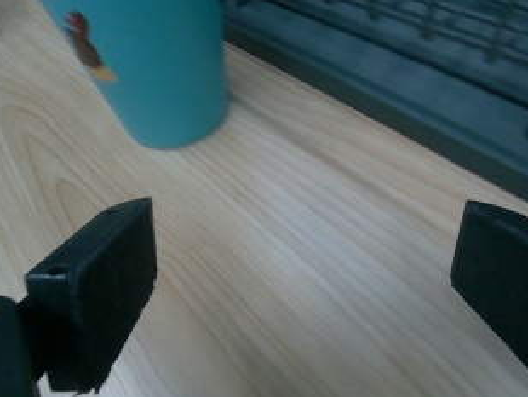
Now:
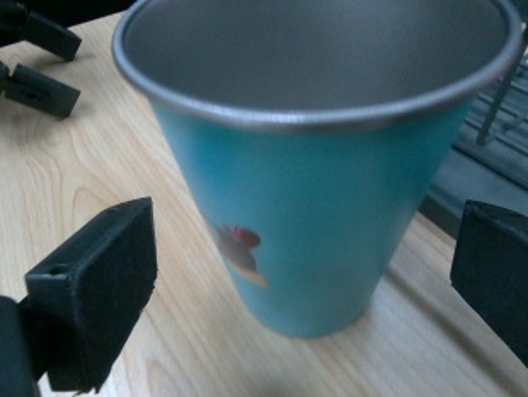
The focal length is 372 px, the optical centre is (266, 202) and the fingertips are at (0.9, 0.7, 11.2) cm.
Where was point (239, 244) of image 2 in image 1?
[78, 34]
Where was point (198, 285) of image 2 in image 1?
[96, 132]
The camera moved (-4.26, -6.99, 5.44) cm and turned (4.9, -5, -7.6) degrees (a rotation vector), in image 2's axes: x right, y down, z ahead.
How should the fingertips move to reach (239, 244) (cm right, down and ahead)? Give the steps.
Same point in image 1: (78, 34)
Lens distortion: small
With the camera's turn undone = (78, 34) rotated by (-4.9, 5, 7.6) degrees = (143, 57)
Disparity in y = 57 - 244 = -187 px
Pixels from centre = 57 - 202 = -145 px
Depth = (focal length * move down - pixels from centre * move ahead) / disparity = (372 * (-6.99) - (-145) * 5.44) / (-187) = (-2600.28 - (-788.8)) / (-187) = -1811.48 / (-187) = 9.7 cm
Right of the camera = (x - centre x) * depth / focal length = (239 - 266) * 9.7 / 372 = -0.7 cm
Down from the camera = (y - centre y) * depth / focal length = (244 - 202) * 9.7 / 372 = 1.1 cm
From the fingertips = (right, down, depth) - fingertips = (-0.7, 1.1, 9.7) - (0.9, 0.7, 11.2) = (-1.6, 0.4, -1.5) cm
Between the fingers? yes
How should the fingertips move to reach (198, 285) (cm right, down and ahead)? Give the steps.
Same point in image 1: (96, 132)
Lens distortion: small
With the camera's turn undone = (96, 132) rotated by (-4.9, 5, 7.6) degrees = (144, 148)
Disparity in y = 148 - 285 = -137 px
Pixels from centre = 148 - 202 = -54 px
Depth = (focal length * move down - pixels from centre * move ahead) / disparity = (372 * (-6.99) - (-54) * 5.44) / (-137) = (-2600.28 - (-293.76)) / (-137) = -2306.52 / (-137) = 16.8 cm
Right of the camera = (x - centre x) * depth / focal length = (198 - 266) * 16.8 / 372 = -3.1 cm
Down from the camera = (y - centre y) * depth / focal length = (285 - 202) * 16.8 / 372 = 3.7 cm
From the fingertips = (right, down, depth) - fingertips = (-3.1, 3.7, 16.8) - (0.9, 0.7, 11.2) = (-4.0, 3.0, 5.6) cm
Between the fingers? no
